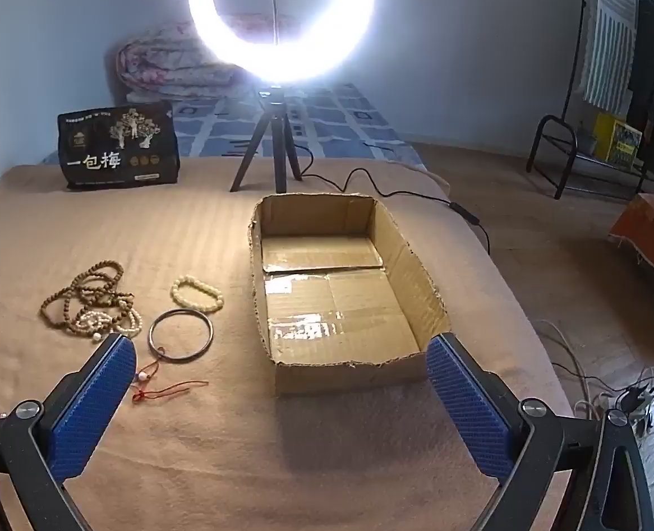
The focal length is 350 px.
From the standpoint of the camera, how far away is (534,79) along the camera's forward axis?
1.600m

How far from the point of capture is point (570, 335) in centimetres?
81.8

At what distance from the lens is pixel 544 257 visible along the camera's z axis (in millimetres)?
1103

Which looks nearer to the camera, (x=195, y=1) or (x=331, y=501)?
(x=331, y=501)

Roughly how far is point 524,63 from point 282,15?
1458mm

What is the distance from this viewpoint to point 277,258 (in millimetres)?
439

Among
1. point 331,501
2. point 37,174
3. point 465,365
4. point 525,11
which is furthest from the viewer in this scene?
point 525,11

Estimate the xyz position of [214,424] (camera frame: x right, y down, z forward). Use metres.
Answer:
(-0.094, 0.142, 0.269)

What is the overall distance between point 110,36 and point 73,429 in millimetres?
1418

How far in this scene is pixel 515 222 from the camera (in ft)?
4.186

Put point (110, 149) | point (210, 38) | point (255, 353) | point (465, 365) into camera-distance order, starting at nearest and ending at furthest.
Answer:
point (465, 365), point (255, 353), point (210, 38), point (110, 149)

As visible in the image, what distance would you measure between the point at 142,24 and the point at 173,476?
166.8 cm

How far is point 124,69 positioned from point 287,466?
1310 millimetres

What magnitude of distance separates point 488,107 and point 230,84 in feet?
4.877

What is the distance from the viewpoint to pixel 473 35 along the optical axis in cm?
144.5

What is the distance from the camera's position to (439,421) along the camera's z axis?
0.292m

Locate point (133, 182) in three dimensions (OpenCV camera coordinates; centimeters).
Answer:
(-35.5, -15.0, 55.1)

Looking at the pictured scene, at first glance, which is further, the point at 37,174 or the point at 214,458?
the point at 37,174

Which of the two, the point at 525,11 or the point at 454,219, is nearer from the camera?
the point at 454,219

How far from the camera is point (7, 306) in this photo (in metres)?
0.302

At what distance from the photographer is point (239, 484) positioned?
23.1 centimetres

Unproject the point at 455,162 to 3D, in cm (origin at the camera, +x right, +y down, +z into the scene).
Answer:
(69.4, -52.5, 169.1)

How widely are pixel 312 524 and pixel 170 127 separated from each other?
0.610 m
